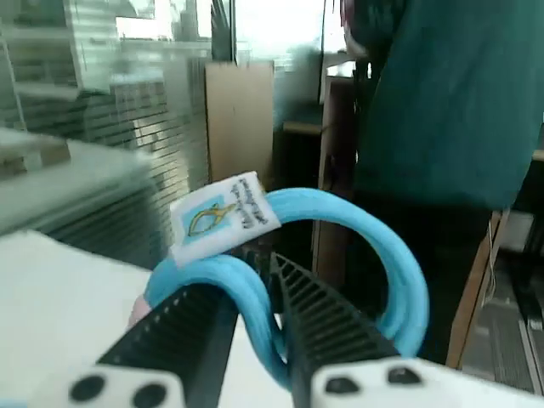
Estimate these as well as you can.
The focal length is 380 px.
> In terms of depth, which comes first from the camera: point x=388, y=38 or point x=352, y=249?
point x=388, y=38
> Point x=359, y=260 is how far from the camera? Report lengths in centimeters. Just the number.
107.7
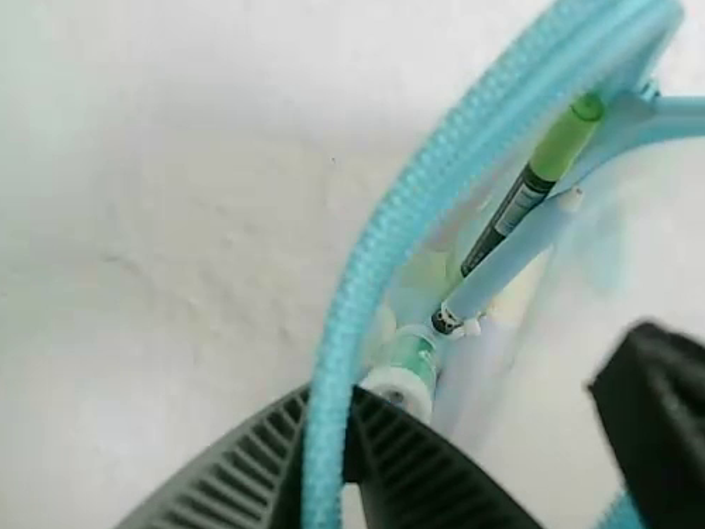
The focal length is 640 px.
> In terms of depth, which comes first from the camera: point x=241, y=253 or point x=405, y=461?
point x=405, y=461
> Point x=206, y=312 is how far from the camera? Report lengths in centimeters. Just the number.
29.7
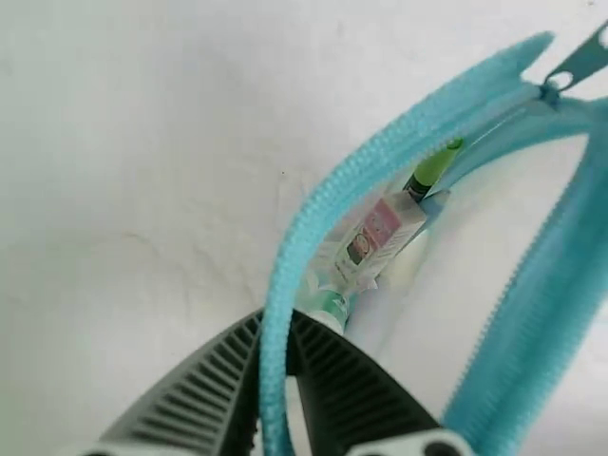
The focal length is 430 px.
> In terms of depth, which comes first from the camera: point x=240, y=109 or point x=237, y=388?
point x=237, y=388
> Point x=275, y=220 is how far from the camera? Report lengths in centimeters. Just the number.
29.3
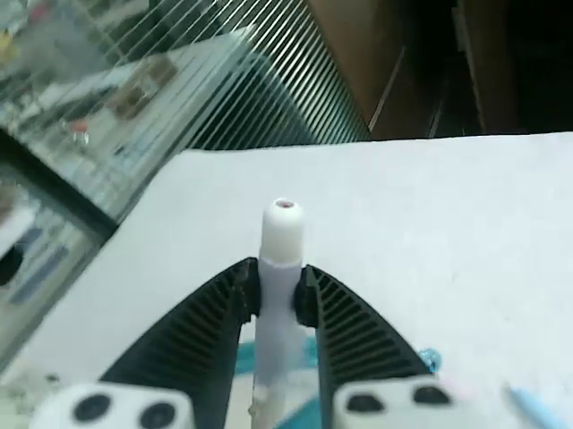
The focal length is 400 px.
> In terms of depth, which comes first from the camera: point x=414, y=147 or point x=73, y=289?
point x=414, y=147
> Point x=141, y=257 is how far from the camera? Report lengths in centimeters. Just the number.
59.3
